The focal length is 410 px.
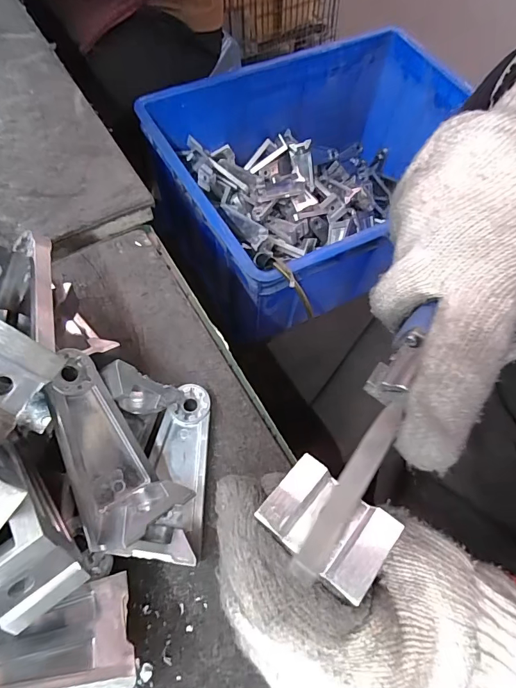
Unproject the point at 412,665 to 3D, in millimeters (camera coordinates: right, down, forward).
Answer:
(53, 110, 138)

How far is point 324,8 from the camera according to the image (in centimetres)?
155.8

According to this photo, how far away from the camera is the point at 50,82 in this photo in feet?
1.205

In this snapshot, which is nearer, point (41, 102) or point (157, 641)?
point (157, 641)

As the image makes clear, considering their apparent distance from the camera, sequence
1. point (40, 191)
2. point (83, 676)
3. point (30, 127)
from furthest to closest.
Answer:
point (30, 127)
point (40, 191)
point (83, 676)

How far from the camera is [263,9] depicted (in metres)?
1.433

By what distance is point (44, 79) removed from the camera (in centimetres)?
37.0

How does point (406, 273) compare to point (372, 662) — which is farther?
point (406, 273)

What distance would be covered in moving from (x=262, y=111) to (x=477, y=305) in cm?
74.2

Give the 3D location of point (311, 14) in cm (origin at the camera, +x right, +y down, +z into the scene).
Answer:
(20.5, -125.5, 154.8)

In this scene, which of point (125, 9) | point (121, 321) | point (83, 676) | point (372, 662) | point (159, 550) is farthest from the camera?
point (125, 9)

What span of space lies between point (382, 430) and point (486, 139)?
0.140 m

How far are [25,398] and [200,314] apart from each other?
13.5cm

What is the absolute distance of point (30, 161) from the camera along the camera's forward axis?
12.84 inches

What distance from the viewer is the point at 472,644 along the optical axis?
0.149 m

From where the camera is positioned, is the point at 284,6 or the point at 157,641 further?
the point at 284,6

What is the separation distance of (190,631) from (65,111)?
40.0 centimetres

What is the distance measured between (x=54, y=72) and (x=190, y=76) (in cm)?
47.1

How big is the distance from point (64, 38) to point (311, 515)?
2.746ft

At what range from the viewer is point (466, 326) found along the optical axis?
0.159 metres

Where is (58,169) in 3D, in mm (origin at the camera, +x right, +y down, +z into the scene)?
(-159, -139, 324)

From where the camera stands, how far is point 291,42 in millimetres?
1559

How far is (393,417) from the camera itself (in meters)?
0.166
